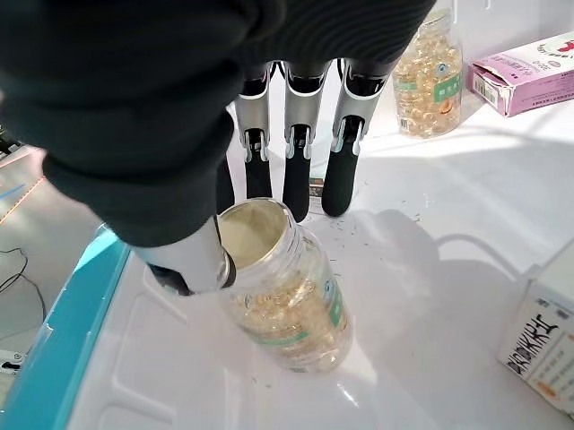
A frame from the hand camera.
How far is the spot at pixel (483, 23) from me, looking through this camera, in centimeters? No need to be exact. About 26 cm from the camera.
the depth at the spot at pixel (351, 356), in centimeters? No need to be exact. It's 15 cm away.
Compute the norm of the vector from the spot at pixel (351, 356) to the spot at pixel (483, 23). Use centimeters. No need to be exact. Looks like 32 cm.
